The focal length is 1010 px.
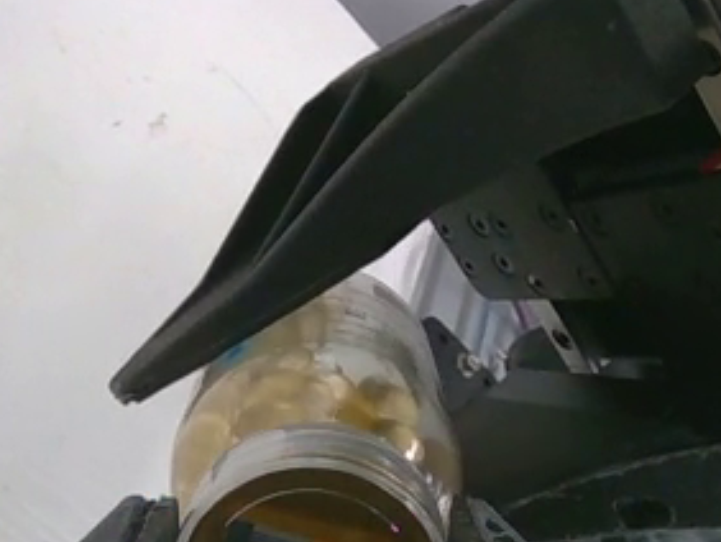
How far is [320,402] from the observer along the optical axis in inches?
6.39

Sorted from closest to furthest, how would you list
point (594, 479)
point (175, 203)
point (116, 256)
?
point (594, 479) → point (116, 256) → point (175, 203)

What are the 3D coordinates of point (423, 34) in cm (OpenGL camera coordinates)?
(1.1, 4.1, -18.3)

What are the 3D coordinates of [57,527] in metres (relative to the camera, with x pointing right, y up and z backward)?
(-0.106, -0.090, -0.339)

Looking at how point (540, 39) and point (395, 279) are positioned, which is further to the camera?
point (395, 279)

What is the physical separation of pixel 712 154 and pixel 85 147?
320mm

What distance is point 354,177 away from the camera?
165mm

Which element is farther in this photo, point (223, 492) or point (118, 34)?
point (118, 34)

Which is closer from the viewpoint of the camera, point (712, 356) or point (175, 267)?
point (712, 356)

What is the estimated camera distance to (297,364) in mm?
172

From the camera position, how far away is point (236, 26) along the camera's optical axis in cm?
54.3

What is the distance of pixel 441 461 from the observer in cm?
16.4

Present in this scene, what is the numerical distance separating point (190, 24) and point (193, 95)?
0.146 ft

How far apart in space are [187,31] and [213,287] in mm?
338

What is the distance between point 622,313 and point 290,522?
0.097 meters

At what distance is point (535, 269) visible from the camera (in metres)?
0.207

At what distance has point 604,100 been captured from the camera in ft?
0.458

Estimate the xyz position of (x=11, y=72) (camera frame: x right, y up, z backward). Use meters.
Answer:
(-0.142, 0.080, -0.413)

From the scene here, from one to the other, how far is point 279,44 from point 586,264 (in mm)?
401

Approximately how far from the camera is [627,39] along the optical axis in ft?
0.436

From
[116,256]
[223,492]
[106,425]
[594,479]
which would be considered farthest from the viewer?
[116,256]

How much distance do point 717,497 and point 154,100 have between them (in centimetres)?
35.8

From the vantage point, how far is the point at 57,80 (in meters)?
0.430
